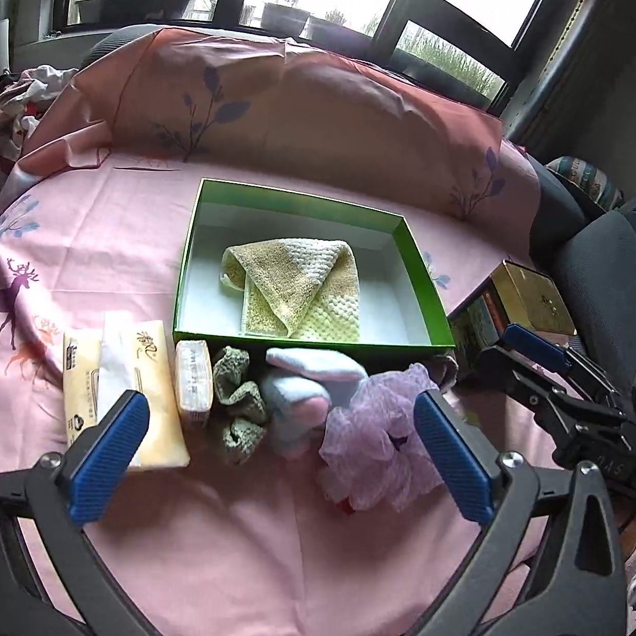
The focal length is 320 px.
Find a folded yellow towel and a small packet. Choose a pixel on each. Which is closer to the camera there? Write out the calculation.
Folded yellow towel: pixel (295, 291), depth ≈ 33.3 cm
Small packet: pixel (193, 384), depth ≈ 21.0 cm
Depths: 21.0 < 33.3
Closer: small packet
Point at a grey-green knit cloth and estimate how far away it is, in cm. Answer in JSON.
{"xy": [238, 403], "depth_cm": 22.4}
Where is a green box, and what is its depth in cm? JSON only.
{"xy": [423, 286], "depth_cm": 35.8}
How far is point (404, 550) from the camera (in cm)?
22.1
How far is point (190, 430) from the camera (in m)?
0.253
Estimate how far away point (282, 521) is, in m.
0.221
